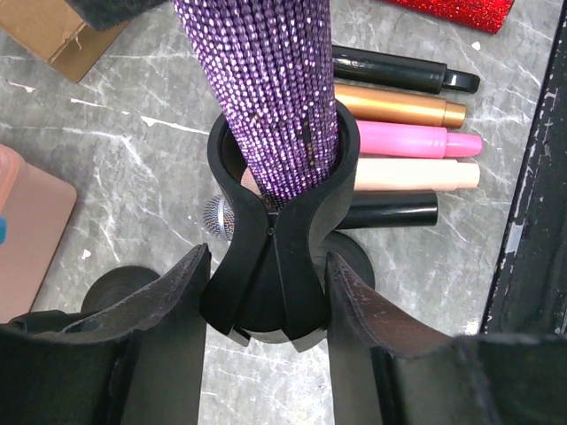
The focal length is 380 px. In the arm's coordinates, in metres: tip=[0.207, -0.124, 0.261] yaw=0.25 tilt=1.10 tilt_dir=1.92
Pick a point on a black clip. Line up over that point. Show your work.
Black clip: pixel (265, 303)
Going straight down, the gripper lands at: (273, 259)
Offset right in the picture ≈ 0.003 m
Offset up in the picture ≈ -0.015 m
Picture right, in the arm's axes = (cos(yaw), sin(yaw)) = (cos(0.25), sin(0.25)) = (0.969, 0.247)
Picture up, in the arm's axes = (-sin(yaw), cos(yaw)) = (-0.247, 0.969)
Move = offset right × picture right + offset up × picture up = 0.003 × (0.969, 0.247) + (-0.015) × (-0.247, 0.969) = (0.007, -0.014) m
New position = tip + move = (0.207, -0.124) + (0.007, -0.014) = (0.214, -0.138) m
Length of the move = √(0.007² + (-0.014)²) = 0.016 m
Lined up before the move (within 0.02 m)? 0.016 < 0.02, so yes
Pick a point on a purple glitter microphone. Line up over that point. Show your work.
Purple glitter microphone: pixel (260, 39)
Going straight down, the gripper lands at: (273, 259)
Offset right in the picture ≈ 0.013 m, ignoring height (the point only appears left of the landing spot because of the viewpoint)
Offset up in the picture ≈ 0.045 m
Picture right, in the arm's axes = (cos(yaw), sin(yaw)) = (cos(0.25), sin(0.25)) = (0.969, 0.247)
Picture up, in the arm's axes = (-sin(yaw), cos(yaw)) = (-0.247, 0.969)
Move = offset right × picture right + offset up × picture up = 0.013 × (0.969, 0.247) + 0.045 × (-0.247, 0.969) = (0.001, 0.047) m
New position = tip + move = (0.207, -0.124) + (0.001, 0.047) = (0.208, -0.077) m
Length of the move = √(0.001² + 0.047²) = 0.047 m
Lined up before the move (within 0.02 m)? 0.047 ≥ 0.02, so no
